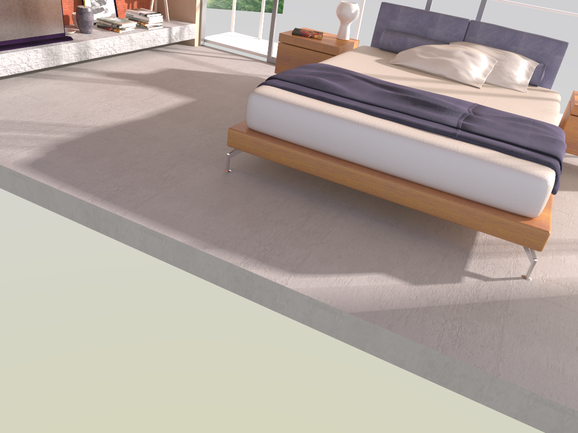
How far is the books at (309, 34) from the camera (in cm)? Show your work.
Endpoints: (292, 30), (322, 35)
Real size ~ 29.8 cm
Apparent size = sqrt((322 - 292)**2 + (35 - 30)**2) = 30 px
Focal length ~ 500 px
Depth = focal length * real size / apparent size = 500 * 29.8 / 30 = 496.7 cm
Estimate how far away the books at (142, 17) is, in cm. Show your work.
Endpoints: (125, 13), (163, 19)
Real size ~ 42.2 cm
Apparent size = sqrt((163 - 125)**2 + (19 - 13)**2) = 38 px
Depth = focal length * real size / apparent size = 500 * 42.2 / 38 = 555.3 cm
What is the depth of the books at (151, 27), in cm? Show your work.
Endpoints: (135, 26), (163, 28)
Real size ~ 30.4 cm
Apparent size = sqrt((163 - 135)**2 + (28 - 26)**2) = 28 px
Depth = focal length * real size / apparent size = 500 * 30.4 / 28 = 542.9 cm
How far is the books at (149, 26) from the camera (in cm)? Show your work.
Endpoints: (136, 25), (162, 26)
Real size ~ 29.8 cm
Apparent size = sqrt((162 - 136)**2 + (26 - 25)**2) = 26 px
Depth = focal length * real size / apparent size = 500 * 29.8 / 26 = 573.1 cm
